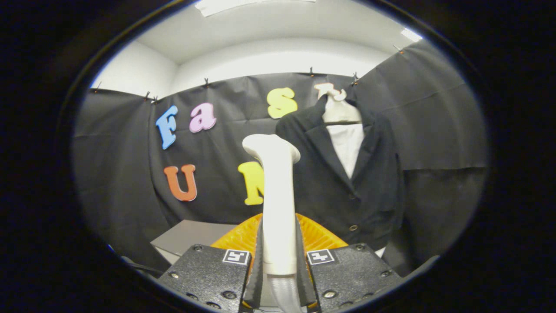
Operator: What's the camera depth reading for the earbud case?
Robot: no earbud case visible
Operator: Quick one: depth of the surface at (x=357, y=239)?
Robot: 32.3 cm
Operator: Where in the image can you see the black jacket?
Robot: (x=343, y=182)
